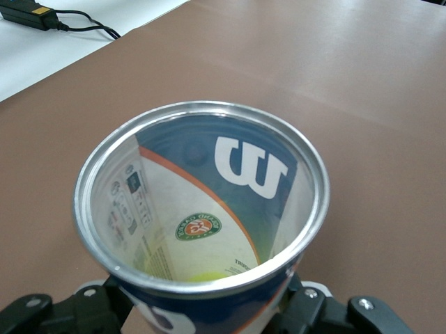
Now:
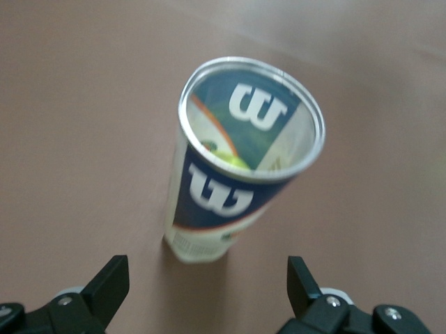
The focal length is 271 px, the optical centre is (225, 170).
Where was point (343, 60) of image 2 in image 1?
[419, 118]
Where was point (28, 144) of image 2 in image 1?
[59, 196]
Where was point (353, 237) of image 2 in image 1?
out of view
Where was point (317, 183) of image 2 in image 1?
[386, 274]
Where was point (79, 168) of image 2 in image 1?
hidden
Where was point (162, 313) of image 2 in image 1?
out of view
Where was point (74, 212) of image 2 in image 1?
[81, 278]
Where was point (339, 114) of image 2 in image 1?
[416, 182]
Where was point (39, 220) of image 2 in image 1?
[43, 283]
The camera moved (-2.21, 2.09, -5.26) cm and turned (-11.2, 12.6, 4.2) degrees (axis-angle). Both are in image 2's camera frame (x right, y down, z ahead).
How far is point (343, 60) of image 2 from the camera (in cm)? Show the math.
Same point in image 1: (419, 118)
Lens distortion: small
Corrected for the turn = (419, 118) rotated by (11.2, -12.6, -4.2) degrees = (343, 59)
Disparity in y = 59 - 60 = -1 px, too small to triangulate
Depth by eye ~ 54.3 cm
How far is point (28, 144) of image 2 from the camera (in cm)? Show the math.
Same point in image 1: (59, 196)
Lens distortion: small
Corrected for the turn = (59, 196) rotated by (11.2, -12.6, -4.2) degrees = (-35, 159)
Disparity in x = -35 - 28 = -63 px
Pixels from centre = -35 - 225 = -260 px
Depth = (focal length * move right - pixels from centre * move ahead) / disparity = (271 * (-2.21) - (-260) * (-5.26)) / (-63) = (-598.91 - 1367.6) / (-63) = -1966.51 / (-63) = 31.2 cm
